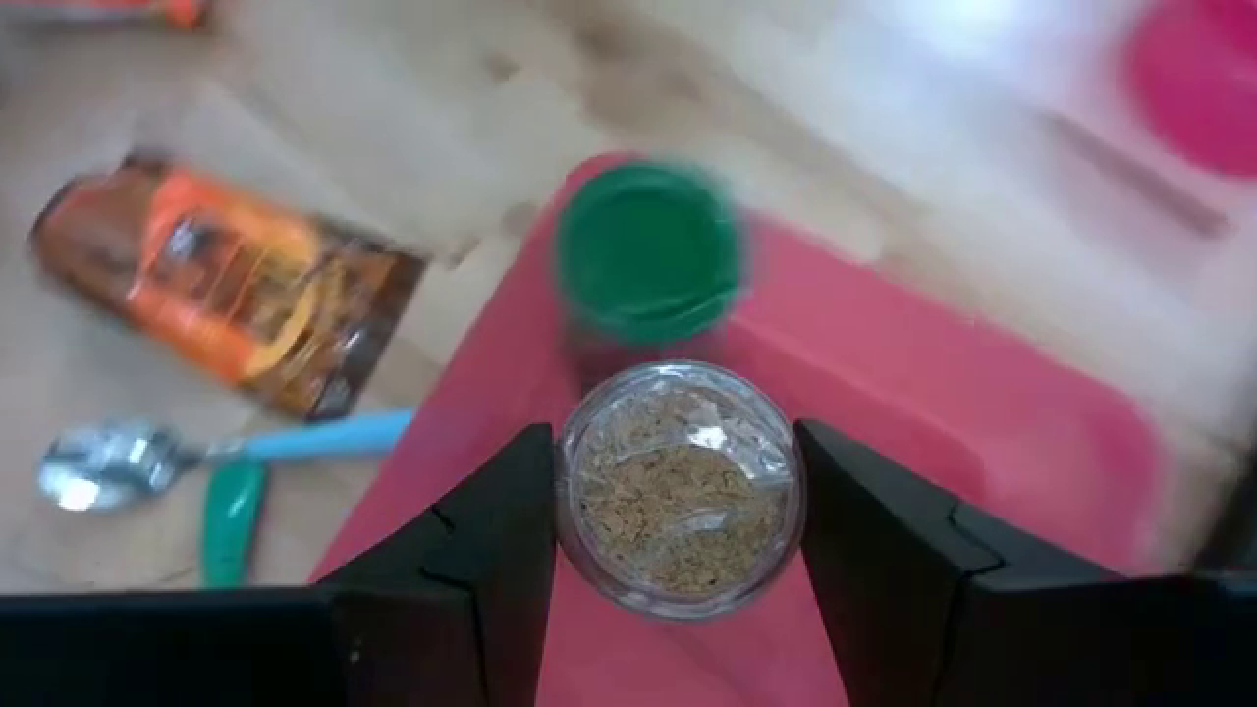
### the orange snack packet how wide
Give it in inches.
2.7 inches.

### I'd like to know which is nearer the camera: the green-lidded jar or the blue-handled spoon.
The green-lidded jar.

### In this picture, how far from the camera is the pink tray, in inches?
9.4 inches.

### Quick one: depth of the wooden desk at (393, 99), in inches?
10.9 inches.

